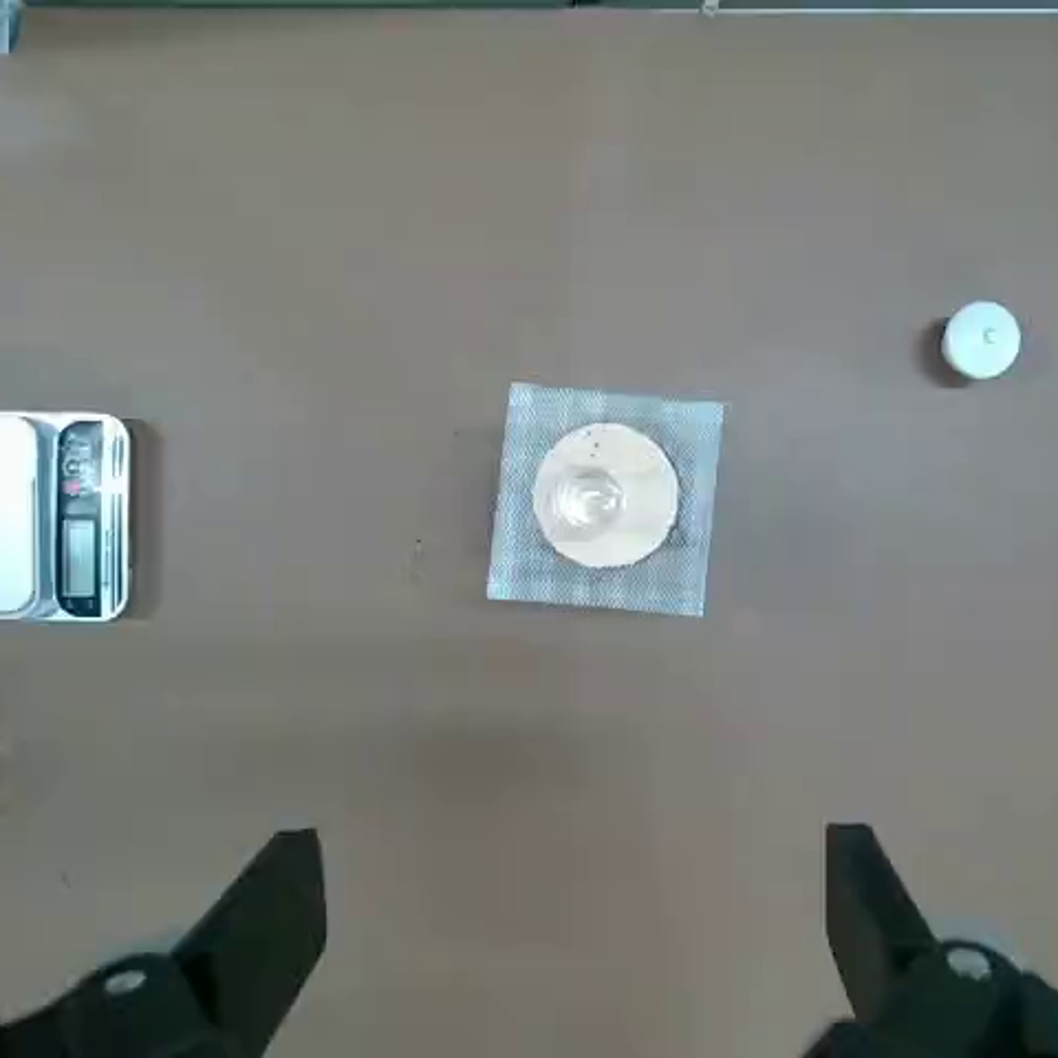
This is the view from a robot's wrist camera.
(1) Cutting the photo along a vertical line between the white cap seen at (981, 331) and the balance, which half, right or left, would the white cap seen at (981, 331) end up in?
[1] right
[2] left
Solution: [1]
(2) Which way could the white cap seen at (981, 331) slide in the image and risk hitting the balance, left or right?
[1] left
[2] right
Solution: [1]
